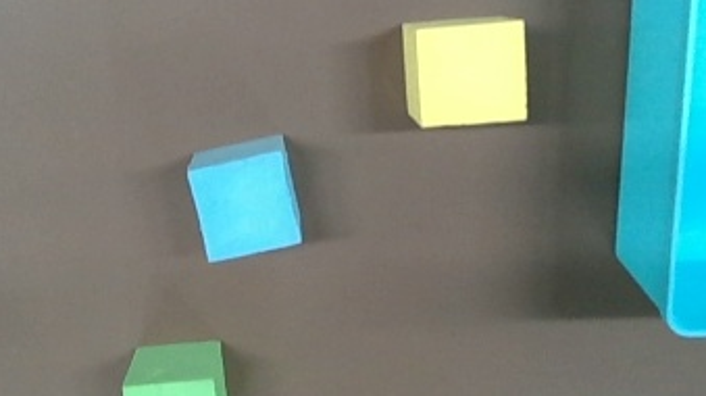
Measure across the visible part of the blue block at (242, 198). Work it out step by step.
Actual span: about 6.2 cm
Edge pixels: (197, 209), (295, 187)
Span in pixels = sqrt((295 - 197)^2 + (209 - 187)^2) = 100 px
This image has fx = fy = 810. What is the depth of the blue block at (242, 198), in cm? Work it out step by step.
Depth = focal length * actual span / span in pixels = 810 * 6.2 / 100 = 50.2 cm
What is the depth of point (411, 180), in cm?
55.2
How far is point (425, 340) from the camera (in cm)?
57.6
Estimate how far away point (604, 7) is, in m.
0.53
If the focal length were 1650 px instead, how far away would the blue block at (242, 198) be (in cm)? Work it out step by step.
Depth = focal length * actual span / span in pixels = 1650 * 6.2 / 100 = 102.3 cm
